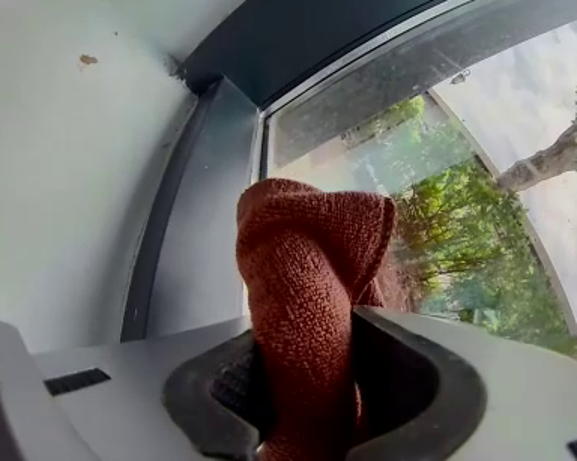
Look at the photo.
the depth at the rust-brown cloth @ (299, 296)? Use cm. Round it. Close to 8 centimetres.
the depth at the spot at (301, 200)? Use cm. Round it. Close to 9 centimetres.
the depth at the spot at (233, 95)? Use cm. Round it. Close to 25 centimetres.
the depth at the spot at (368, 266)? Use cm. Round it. Close to 9 centimetres.
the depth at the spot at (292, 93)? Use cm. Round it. Close to 27 centimetres.
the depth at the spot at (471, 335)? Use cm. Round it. Close to 6 centimetres.
